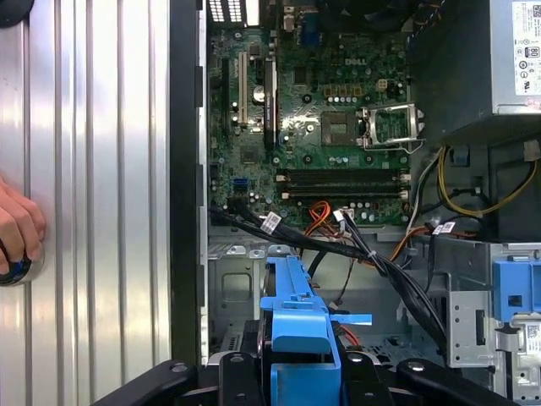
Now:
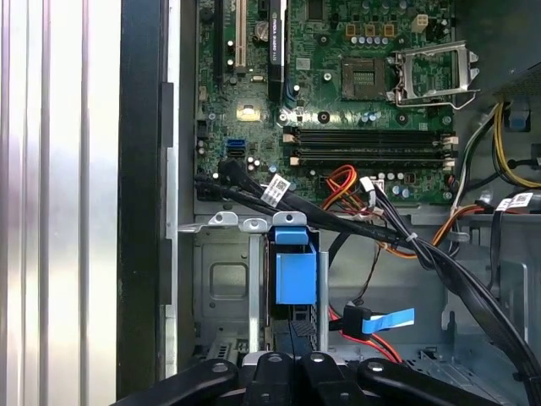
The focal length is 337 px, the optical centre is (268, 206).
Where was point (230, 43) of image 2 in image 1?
[234, 104]
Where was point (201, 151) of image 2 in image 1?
[214, 188]
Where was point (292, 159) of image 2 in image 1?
[283, 194]
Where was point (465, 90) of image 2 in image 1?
[415, 139]
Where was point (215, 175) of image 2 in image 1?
[225, 207]
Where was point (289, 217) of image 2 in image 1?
[279, 248]
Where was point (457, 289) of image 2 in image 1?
[402, 293]
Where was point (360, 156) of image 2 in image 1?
[336, 190]
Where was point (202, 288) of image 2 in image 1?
[215, 293]
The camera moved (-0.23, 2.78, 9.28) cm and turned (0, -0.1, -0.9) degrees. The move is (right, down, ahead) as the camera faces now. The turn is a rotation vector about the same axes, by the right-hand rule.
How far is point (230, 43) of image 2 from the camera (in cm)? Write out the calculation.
In image 1: (234, 104)
Lens distortion: small
Corrected for the turn = (234, 104) rotated by (0, 0.1, 0.9) degrees = (236, 104)
Shift in y = 104 − 43 = 61 px
Pixels from centre = 104 − 206 = -102 px
Depth = (focal length × move down − pixels from centre × move ahead) / shift = (337 × 2.78 − (-102) × 9.28) / 61 = (936.86 − (-946.56)) / 61 = 1883.42 / 61 = 30.9 cm
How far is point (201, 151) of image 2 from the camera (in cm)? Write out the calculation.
In image 1: (214, 188)
Lens distortion: small
Corrected for the turn = (214, 188) rotated by (0, 0.1, 0.9) degrees = (215, 187)
Shift in y = 187 − 151 = 36 px
Pixels from centre = 187 − 206 = -19 px
Depth = (focal length × move down − pixels from centre × move ahead) / shift = (337 × 2.78 − (-19) × 9.28) / 36 = (936.86 − (-176.32)) / 36 = 1113.18 / 36 = 30.9 cm
